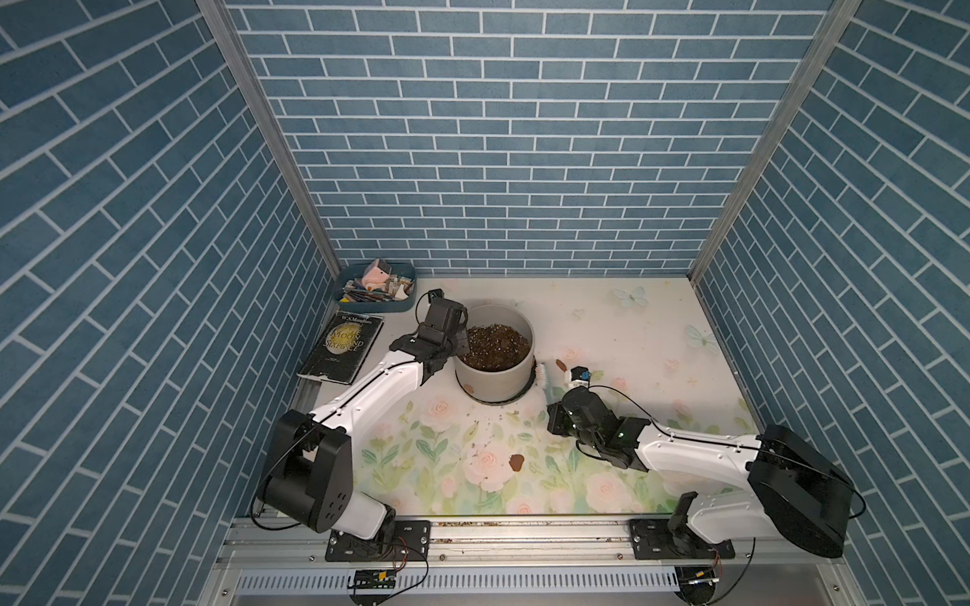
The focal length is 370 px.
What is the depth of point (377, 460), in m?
0.857
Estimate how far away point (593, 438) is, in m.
0.688
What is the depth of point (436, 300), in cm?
67.8
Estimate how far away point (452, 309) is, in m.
0.682
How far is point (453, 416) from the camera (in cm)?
92.8
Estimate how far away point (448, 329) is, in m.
0.688
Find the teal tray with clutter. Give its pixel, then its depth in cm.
(376, 286), 113.3 cm
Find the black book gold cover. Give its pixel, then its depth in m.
(337, 356), 1.012 m
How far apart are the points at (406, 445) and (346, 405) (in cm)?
44.4
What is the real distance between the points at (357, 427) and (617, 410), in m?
0.671
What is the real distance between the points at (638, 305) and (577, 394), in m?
0.583
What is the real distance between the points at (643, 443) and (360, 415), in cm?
43.3
